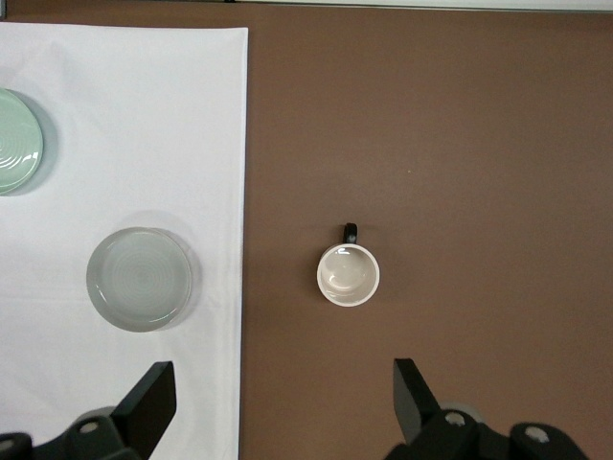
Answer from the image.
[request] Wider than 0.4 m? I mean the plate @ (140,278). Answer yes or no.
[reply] No
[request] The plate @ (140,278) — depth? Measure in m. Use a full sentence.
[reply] The camera sees the plate @ (140,278) at a depth of 0.65 m.
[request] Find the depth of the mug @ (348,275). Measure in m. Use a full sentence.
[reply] The estimated depth of the mug @ (348,275) from the camera is 0.64 m.
